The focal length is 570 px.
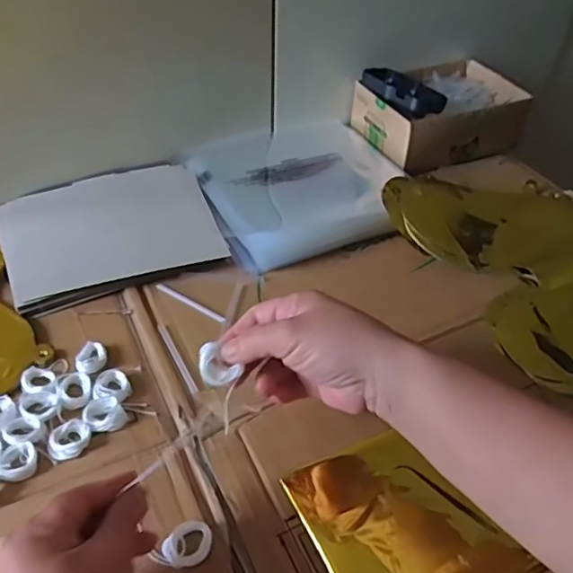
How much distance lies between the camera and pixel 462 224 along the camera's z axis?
613mm

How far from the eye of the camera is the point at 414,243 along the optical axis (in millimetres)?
585

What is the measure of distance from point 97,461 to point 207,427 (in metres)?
0.083

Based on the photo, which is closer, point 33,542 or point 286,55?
point 33,542

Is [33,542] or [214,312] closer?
[33,542]

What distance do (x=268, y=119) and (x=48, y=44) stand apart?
0.931 ft

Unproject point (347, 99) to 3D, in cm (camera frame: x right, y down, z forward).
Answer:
(8.1, -25.1, 76.9)

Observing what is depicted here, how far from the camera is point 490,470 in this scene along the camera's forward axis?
0.309 metres

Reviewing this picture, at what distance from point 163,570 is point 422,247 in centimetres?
37.8

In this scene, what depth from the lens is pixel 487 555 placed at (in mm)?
382

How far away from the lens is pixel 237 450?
428 millimetres

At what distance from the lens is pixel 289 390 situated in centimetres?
40.2

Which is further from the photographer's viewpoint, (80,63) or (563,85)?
(563,85)

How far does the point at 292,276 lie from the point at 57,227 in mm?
251

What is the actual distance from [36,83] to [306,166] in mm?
360

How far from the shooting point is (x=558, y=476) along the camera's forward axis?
0.958ft

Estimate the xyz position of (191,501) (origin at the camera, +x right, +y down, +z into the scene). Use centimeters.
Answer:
(-6.6, 15.0, 39.9)

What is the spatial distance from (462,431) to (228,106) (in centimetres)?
54.2

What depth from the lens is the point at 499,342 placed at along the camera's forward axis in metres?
0.509

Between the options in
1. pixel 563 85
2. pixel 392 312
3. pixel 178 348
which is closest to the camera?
pixel 178 348

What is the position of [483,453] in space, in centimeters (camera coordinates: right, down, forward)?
(10.6, 9.0, 30.9)

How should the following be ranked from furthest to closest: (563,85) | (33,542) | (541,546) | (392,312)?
1. (563,85)
2. (392,312)
3. (541,546)
4. (33,542)

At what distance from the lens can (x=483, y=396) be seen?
31.5 cm
